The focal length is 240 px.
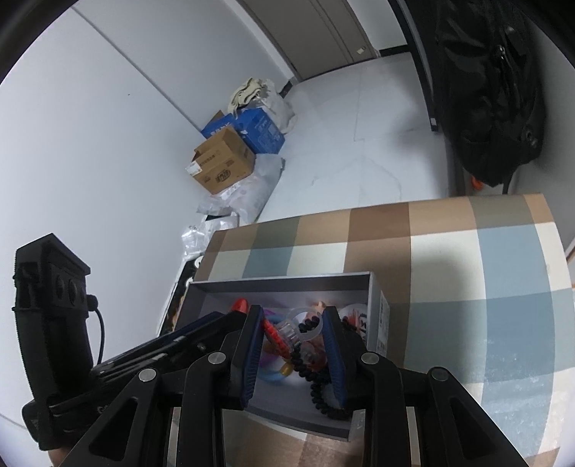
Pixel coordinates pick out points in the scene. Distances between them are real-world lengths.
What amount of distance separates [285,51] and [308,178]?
1.795 m

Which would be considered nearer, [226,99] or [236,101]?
[236,101]

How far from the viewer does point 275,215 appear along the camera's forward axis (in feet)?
3.393

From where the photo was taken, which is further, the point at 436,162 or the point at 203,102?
the point at 203,102

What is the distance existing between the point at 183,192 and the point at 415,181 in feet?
3.466

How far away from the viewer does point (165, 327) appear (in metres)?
0.922

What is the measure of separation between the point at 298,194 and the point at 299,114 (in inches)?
34.60

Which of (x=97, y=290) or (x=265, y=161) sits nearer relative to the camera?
(x=97, y=290)

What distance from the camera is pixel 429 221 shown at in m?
0.190

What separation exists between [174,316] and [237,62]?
185.0 cm

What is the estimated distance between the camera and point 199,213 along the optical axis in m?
1.189

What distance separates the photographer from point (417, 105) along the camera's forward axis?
38.11 inches

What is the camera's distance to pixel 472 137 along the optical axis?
26.0cm

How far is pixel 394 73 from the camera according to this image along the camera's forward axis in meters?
1.310

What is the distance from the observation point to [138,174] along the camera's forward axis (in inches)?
35.84

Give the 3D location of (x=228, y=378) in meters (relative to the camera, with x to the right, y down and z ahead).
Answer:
(-0.021, 0.049, 0.068)

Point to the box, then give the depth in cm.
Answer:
[279,282], 17.0 cm

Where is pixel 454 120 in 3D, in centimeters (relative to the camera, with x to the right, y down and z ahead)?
(26.7, -19.1, 28.0)
